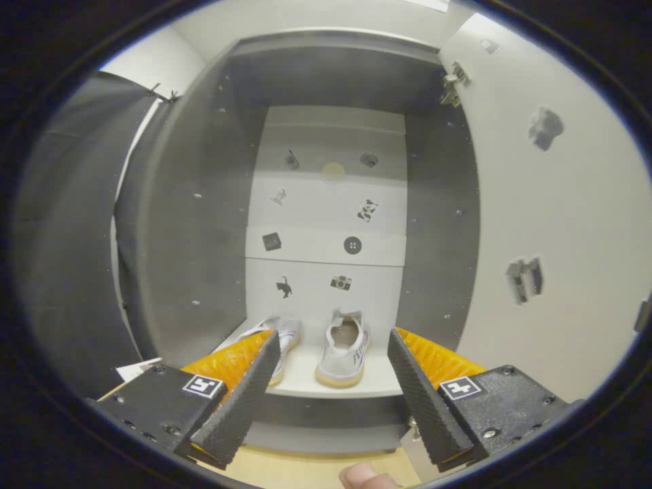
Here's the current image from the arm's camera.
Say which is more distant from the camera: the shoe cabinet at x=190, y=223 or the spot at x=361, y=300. The spot at x=361, y=300
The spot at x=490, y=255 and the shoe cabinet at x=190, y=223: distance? 35.1cm
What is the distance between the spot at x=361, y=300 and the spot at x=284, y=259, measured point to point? 18.9cm
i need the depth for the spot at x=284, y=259 44.6cm
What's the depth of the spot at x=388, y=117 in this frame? 45.5cm
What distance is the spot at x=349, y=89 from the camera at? 36.5cm
